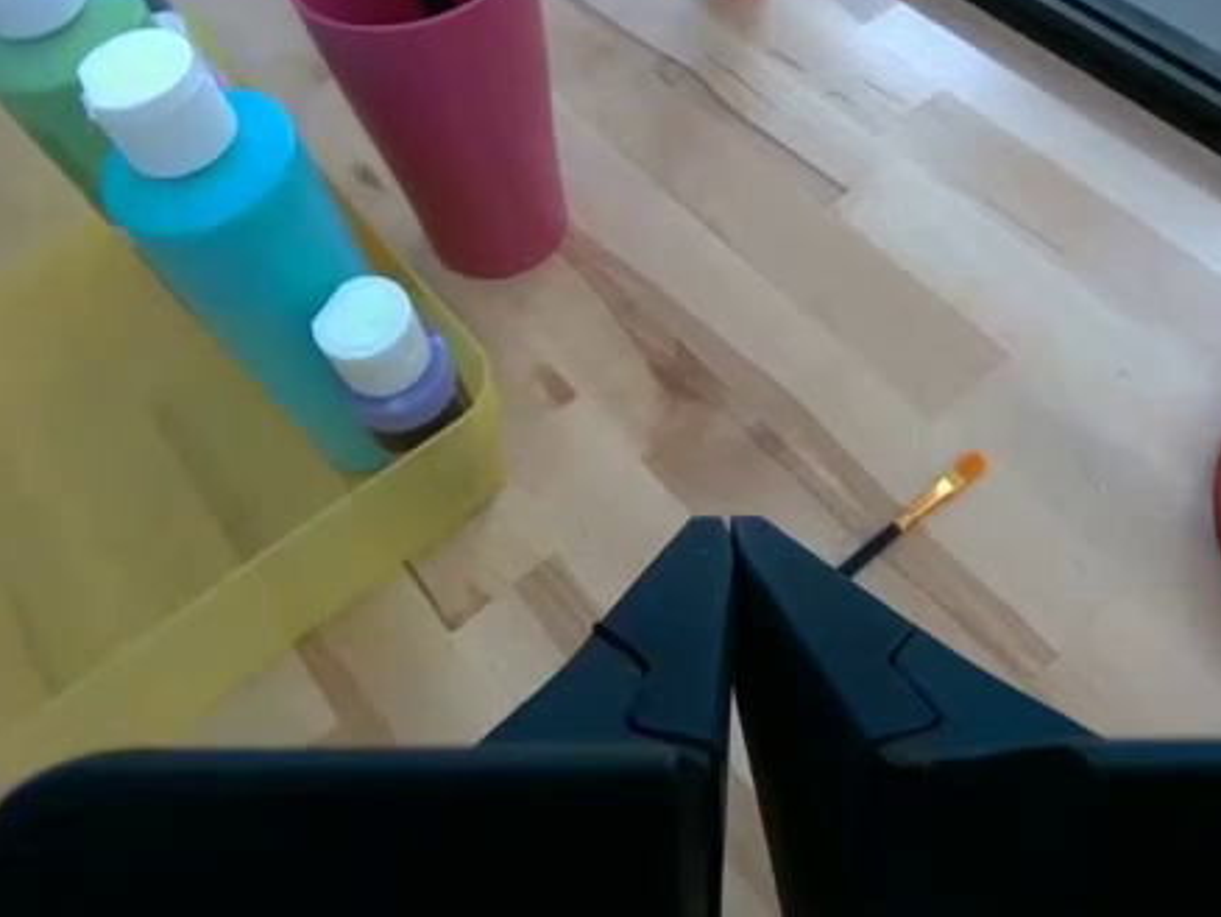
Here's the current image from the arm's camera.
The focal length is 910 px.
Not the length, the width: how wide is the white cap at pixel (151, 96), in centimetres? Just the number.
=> 2.5
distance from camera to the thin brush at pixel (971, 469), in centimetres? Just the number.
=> 31.4
